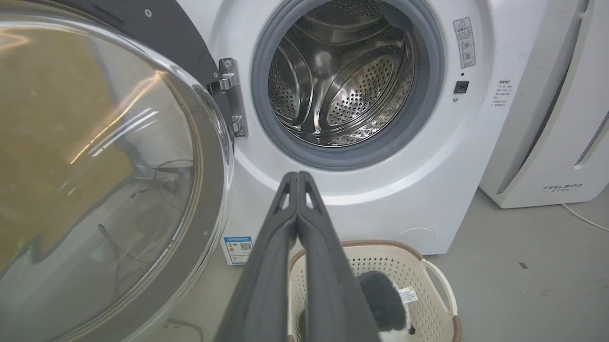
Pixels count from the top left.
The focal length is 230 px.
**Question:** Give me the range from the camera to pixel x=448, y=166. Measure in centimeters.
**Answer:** 47

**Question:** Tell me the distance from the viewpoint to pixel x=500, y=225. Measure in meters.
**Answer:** 0.74

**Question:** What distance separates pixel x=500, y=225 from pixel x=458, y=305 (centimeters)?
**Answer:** 37

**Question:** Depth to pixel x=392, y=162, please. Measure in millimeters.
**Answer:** 487

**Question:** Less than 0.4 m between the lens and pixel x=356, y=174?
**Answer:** no

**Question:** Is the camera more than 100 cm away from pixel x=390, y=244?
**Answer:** no

